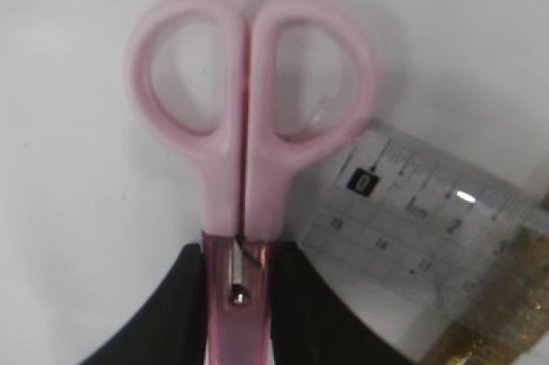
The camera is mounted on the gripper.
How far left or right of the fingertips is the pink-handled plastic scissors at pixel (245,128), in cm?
right 0.2 centimeters
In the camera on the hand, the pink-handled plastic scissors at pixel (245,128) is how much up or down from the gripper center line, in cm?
up 3.7 centimeters
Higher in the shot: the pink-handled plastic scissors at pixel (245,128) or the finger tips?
the pink-handled plastic scissors at pixel (245,128)
